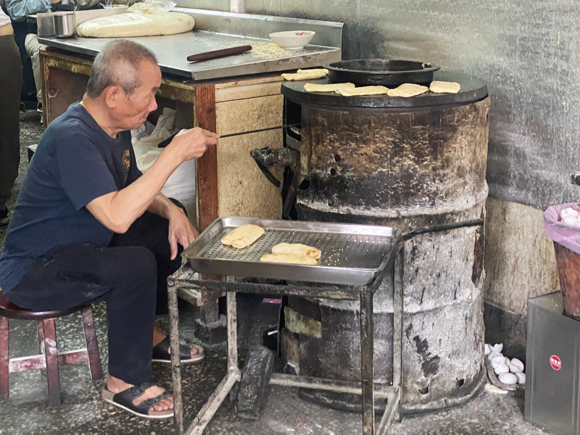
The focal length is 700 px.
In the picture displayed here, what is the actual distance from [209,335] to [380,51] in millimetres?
1625

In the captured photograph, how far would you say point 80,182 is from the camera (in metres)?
2.48

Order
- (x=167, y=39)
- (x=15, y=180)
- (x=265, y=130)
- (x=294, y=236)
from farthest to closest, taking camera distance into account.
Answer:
1. (x=15, y=180)
2. (x=167, y=39)
3. (x=265, y=130)
4. (x=294, y=236)

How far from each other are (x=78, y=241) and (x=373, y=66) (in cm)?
142

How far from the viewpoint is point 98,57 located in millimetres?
2575

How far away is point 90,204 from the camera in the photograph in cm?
250

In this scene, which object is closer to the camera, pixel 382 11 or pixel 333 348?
pixel 333 348

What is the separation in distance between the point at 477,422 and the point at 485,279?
2.54ft

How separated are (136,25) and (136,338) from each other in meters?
2.31

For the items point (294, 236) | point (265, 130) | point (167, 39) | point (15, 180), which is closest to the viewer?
point (294, 236)

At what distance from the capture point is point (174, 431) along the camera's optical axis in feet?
8.66

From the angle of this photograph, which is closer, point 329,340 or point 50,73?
point 329,340

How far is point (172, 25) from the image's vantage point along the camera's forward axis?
14.8ft

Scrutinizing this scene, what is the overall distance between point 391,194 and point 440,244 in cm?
29

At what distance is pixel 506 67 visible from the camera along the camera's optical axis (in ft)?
9.62

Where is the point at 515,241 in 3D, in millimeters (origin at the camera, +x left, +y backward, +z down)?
(-990, -3081, 106)

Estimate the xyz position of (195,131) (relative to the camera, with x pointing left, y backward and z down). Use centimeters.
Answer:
(35, -264, -32)

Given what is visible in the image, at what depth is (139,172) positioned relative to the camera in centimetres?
312

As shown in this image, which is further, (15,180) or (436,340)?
(15,180)

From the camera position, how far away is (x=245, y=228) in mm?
2457

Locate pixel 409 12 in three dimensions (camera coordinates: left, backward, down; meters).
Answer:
(-0.56, -3.29, -0.96)

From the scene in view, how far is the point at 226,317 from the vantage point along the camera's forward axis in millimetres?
3191

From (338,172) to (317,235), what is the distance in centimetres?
26
